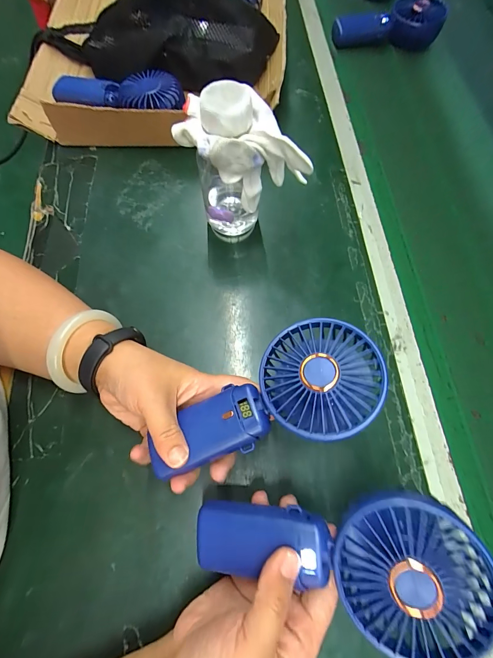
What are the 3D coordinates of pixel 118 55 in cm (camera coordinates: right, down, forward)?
(-18.2, -39.0, 42.0)

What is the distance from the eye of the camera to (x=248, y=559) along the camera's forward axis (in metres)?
0.218

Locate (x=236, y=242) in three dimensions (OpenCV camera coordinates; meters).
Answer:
(-0.013, -0.107, 0.370)

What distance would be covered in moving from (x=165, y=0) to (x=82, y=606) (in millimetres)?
646

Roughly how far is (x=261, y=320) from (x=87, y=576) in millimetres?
272

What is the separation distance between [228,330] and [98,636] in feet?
0.890

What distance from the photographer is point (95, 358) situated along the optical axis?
24.9 centimetres

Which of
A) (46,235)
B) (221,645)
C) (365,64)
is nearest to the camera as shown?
(221,645)

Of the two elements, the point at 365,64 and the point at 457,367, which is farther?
the point at 365,64

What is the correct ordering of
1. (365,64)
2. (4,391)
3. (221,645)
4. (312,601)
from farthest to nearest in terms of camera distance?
(365,64) > (4,391) > (312,601) > (221,645)

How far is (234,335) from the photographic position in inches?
12.96

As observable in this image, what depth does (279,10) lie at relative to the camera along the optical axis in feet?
1.750

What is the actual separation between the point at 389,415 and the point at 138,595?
0.872 ft

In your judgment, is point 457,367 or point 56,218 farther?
point 56,218

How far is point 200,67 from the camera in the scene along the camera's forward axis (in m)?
0.410

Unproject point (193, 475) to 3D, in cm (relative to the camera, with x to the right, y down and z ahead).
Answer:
(-4.1, 11.4, 24.0)

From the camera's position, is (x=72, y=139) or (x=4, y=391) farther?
(x=72, y=139)

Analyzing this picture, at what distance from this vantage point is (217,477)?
0.766ft

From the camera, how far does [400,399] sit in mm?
306

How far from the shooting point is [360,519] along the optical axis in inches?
7.58

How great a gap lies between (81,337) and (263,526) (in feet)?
0.674

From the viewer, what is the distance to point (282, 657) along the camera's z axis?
18.6 centimetres

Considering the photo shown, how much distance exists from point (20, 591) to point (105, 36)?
2.133ft
